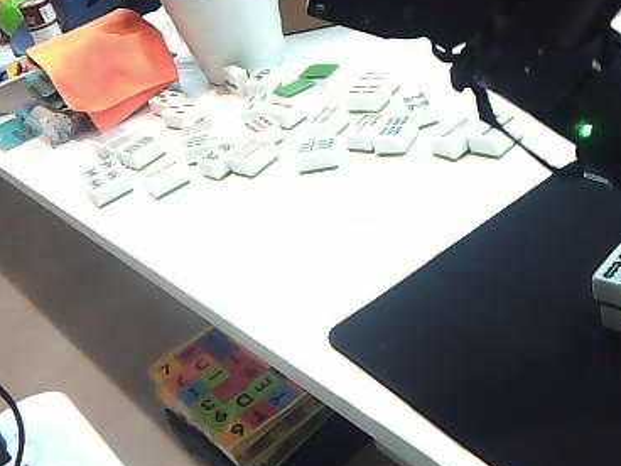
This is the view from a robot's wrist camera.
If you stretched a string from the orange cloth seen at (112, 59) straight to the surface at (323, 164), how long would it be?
~0.403 m.
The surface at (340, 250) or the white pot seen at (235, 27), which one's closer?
The surface at (340, 250).
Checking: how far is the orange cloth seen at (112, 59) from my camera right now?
~1.035 m.
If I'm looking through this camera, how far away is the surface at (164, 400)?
~1.440 m.
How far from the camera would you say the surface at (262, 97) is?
~0.961 m.
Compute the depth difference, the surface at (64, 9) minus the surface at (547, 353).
~0.799 m.
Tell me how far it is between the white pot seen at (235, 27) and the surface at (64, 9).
~0.425 m.
